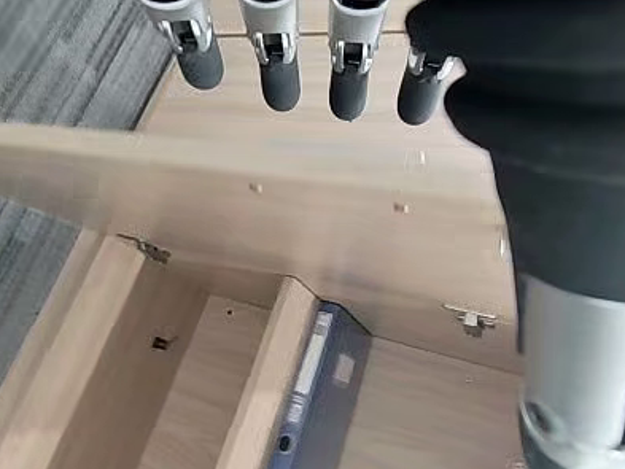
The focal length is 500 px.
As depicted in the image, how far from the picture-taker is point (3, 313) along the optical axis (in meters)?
0.820

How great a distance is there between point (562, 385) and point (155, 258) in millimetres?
957

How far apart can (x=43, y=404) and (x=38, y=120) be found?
0.464m

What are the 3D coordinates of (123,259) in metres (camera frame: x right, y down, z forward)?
(-0.346, 0.046, 0.923)

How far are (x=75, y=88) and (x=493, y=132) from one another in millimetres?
948

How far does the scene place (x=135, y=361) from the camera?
993 mm

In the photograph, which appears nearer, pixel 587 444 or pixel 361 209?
pixel 587 444

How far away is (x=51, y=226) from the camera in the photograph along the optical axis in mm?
871

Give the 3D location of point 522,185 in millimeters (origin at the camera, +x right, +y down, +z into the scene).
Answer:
(27, -6, 65)

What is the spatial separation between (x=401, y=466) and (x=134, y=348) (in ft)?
1.776

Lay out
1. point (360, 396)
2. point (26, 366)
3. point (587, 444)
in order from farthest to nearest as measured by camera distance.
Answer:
point (360, 396), point (26, 366), point (587, 444)

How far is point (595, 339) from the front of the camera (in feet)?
0.230

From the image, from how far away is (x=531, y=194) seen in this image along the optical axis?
0.212 ft

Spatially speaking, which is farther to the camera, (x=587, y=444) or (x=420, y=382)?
(x=420, y=382)

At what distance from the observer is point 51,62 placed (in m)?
0.827

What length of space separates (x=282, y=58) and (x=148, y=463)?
1039 millimetres

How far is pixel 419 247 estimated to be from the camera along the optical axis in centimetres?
35.4

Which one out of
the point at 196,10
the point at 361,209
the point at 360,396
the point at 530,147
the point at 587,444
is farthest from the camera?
the point at 360,396

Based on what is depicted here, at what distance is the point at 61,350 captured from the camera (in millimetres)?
841

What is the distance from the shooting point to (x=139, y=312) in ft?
3.206

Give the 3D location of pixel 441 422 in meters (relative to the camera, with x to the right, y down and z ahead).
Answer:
(0.224, 0.325, 0.876)
